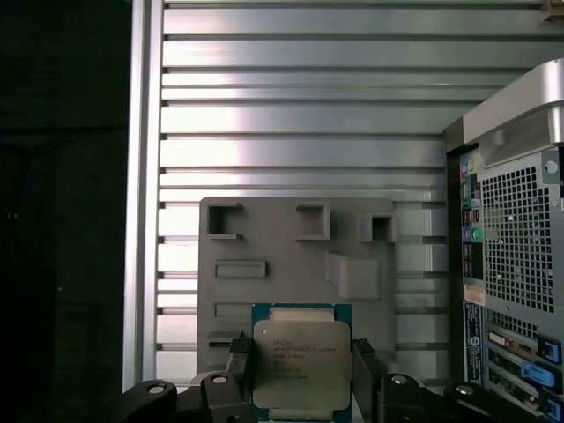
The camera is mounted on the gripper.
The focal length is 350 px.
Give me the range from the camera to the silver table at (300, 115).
Roughly 40.6 cm.
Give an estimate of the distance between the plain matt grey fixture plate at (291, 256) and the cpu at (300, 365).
Roughly 24.0 cm.
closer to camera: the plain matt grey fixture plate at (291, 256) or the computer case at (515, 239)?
The computer case.
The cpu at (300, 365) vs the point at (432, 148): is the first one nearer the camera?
Yes.
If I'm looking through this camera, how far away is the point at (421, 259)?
Roughly 39.4 cm.
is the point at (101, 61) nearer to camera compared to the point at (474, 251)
No.
